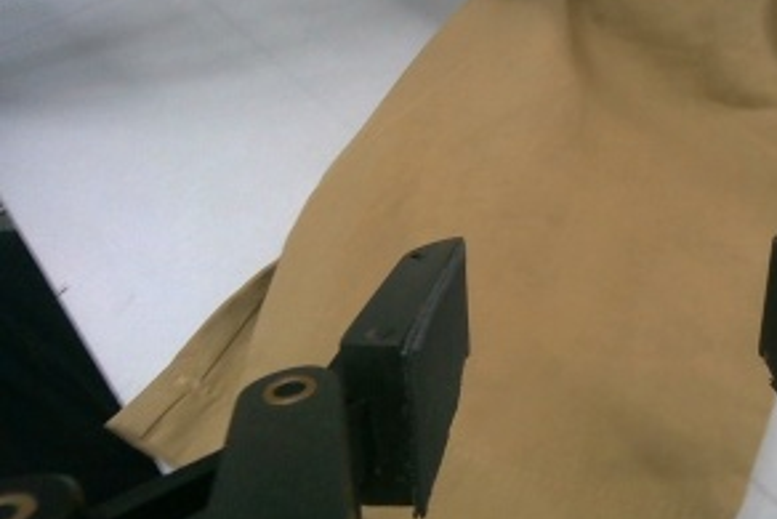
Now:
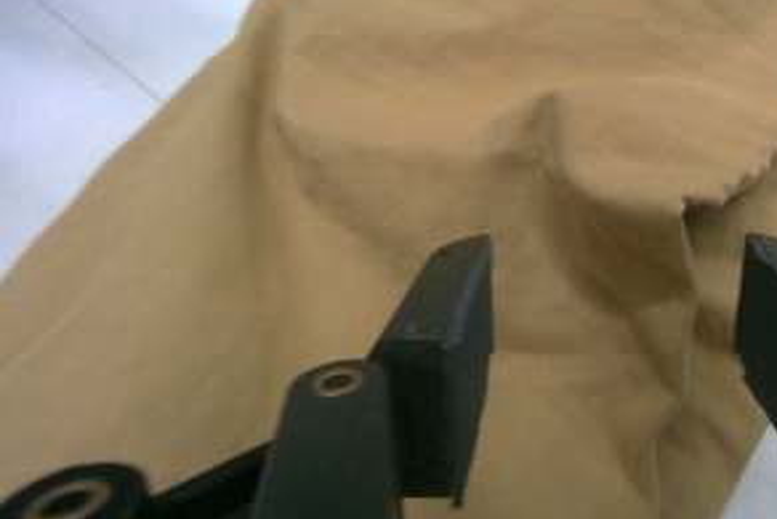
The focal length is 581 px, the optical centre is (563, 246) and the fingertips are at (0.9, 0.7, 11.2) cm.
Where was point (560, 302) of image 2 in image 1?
[772, 74]
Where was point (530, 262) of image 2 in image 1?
[755, 50]
